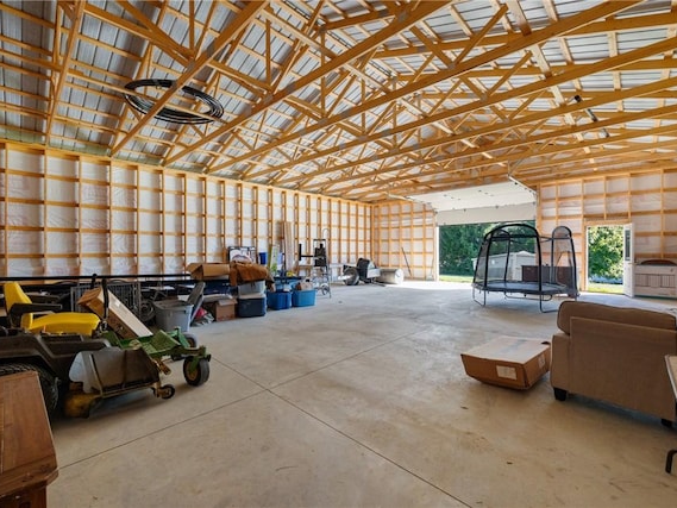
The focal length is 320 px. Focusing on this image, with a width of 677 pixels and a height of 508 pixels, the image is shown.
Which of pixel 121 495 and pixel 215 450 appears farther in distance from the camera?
pixel 215 450

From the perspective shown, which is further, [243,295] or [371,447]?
[243,295]

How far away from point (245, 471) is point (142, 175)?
1000 cm

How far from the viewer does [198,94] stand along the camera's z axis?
511cm

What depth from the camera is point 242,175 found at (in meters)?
11.7

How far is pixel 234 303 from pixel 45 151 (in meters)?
6.42

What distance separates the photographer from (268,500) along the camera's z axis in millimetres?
1769

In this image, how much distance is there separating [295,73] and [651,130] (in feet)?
25.3

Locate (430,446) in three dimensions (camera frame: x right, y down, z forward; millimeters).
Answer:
(648, 1367, 2253)

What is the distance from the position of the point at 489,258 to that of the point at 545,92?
4317 millimetres

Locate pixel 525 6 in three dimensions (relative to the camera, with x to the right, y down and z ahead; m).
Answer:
(2.55, -3.38, 4.36)

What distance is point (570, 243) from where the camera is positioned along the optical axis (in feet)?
26.4

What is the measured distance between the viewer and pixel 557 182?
456 inches

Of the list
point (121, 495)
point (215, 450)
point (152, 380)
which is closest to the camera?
point (121, 495)

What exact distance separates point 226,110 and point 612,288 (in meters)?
14.3

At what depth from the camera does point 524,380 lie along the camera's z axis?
3.04 m

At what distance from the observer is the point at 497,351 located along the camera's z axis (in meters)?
3.45

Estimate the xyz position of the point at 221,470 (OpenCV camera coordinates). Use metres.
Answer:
(-0.74, 1.38, 2.01)

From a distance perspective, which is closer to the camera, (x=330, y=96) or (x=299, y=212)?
(x=330, y=96)

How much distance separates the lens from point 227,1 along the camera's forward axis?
15.4 feet

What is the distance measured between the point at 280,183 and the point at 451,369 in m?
10.6

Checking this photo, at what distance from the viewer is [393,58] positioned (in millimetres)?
6720

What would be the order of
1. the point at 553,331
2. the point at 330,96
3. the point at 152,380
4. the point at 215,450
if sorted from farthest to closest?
the point at 330,96 > the point at 553,331 > the point at 152,380 > the point at 215,450
